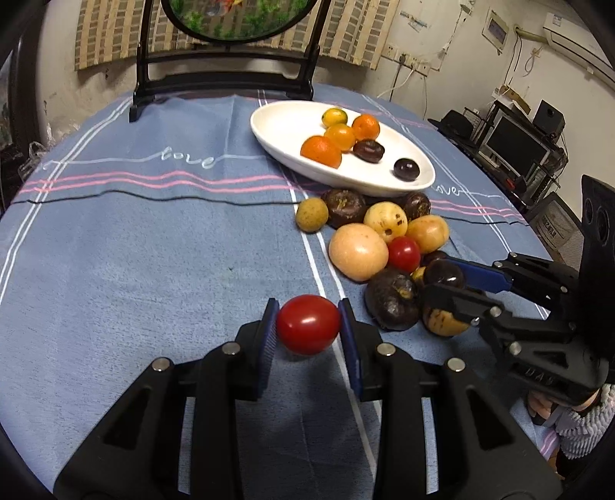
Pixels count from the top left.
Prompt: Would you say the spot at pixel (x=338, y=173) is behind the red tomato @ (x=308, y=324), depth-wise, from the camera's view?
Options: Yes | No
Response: Yes

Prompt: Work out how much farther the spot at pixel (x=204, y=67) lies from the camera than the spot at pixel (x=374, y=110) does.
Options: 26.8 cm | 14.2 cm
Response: 26.8 cm

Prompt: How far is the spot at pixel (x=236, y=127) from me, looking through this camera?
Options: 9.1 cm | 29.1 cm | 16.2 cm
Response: 29.1 cm

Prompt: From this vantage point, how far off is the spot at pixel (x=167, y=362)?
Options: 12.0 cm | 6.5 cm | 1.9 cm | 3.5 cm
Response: 6.5 cm

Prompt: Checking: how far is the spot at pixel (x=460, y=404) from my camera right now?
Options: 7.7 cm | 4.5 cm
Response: 4.5 cm

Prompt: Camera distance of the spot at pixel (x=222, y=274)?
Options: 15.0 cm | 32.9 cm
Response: 15.0 cm

